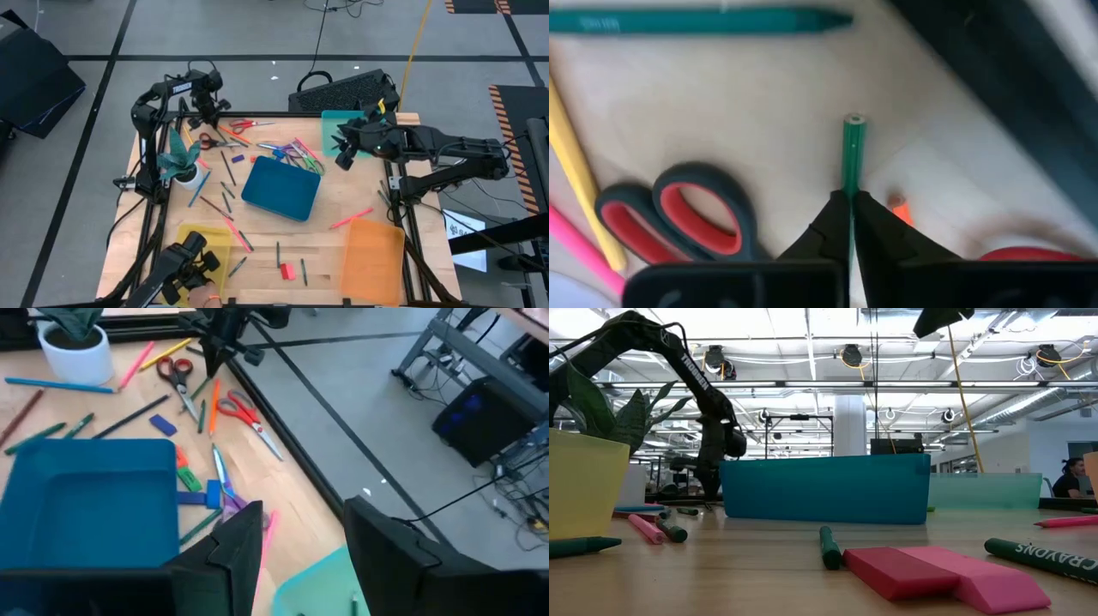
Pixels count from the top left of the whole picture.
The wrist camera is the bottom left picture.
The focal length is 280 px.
Operator: how far left or right do the fingers have to go to be in line with the blue eraser at pixel 163,425
A rough figure will do.
Robot: Left: 8 inches
Operator: The blue eraser at pixel 163,425: how far in front of the fingers, along the direction the hand points? A rough figure will do.
Robot: 15 inches
